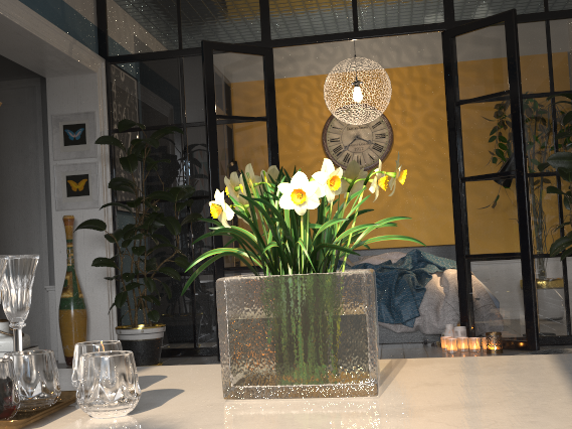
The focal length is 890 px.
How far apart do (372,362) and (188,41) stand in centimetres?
594

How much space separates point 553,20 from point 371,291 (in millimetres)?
5849

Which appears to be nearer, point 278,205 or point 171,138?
point 278,205

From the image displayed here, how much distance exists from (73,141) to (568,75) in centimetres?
369

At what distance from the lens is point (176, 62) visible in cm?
690

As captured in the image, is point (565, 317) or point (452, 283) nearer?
point (565, 317)

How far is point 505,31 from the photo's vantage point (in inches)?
246

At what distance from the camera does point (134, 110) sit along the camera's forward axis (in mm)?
6924

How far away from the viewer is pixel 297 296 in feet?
4.07

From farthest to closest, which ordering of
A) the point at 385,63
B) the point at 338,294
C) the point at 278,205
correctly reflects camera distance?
the point at 385,63
the point at 278,205
the point at 338,294

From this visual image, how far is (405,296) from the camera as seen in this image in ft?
23.0

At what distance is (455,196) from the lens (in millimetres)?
6601

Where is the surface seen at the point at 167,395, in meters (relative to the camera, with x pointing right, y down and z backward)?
(-0.18, 0.27, -1.34)

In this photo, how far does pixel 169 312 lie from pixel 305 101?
11.3 feet

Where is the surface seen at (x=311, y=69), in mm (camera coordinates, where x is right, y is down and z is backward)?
(259, -1523, -9469)

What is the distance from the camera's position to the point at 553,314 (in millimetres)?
6503

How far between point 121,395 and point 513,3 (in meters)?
6.06

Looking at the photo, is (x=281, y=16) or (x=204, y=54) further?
(x=281, y=16)

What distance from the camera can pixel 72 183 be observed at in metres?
6.79

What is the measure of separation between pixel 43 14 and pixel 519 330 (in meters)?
3.85

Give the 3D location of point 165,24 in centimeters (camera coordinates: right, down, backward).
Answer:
(-95, -148, -692)

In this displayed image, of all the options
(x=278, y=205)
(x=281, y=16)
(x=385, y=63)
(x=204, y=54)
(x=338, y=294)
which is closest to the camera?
(x=338, y=294)

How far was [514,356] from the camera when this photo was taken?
1642 mm
